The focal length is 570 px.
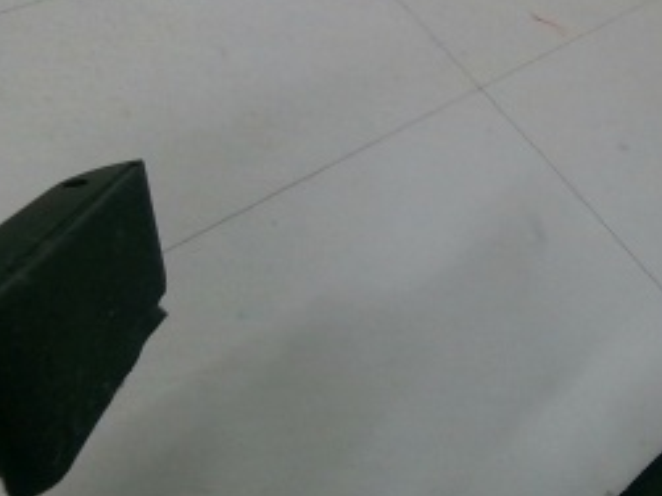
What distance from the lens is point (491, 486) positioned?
0.123 meters

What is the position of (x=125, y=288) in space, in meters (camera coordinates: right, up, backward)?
(-0.028, -0.006, -0.082)

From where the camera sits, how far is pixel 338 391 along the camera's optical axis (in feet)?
0.431

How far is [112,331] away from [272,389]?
0.188 feet

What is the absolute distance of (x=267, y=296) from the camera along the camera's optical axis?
141 mm

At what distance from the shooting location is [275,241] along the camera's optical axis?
147 mm

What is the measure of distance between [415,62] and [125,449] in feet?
0.433

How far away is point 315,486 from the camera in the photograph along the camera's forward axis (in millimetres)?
122

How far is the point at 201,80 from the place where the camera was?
169 millimetres

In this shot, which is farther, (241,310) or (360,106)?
(360,106)

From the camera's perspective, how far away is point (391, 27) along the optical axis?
0.599 ft

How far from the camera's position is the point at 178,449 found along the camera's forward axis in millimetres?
125

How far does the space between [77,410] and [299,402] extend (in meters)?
0.063

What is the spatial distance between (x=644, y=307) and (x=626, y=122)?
2.48 inches

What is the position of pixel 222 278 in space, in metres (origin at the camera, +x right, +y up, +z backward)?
(-0.025, -0.007, -0.142)

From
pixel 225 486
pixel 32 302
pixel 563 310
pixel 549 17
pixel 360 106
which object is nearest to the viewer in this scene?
pixel 32 302

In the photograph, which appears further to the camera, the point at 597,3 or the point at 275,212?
the point at 597,3

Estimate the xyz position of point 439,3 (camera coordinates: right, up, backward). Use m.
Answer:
(0.037, 0.082, -0.189)

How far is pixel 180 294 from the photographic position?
0.459 ft

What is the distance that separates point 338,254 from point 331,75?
0.196 ft

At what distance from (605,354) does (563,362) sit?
0.039ft

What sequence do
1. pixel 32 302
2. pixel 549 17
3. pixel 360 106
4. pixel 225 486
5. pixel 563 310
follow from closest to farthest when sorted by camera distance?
pixel 32 302, pixel 225 486, pixel 563 310, pixel 360 106, pixel 549 17
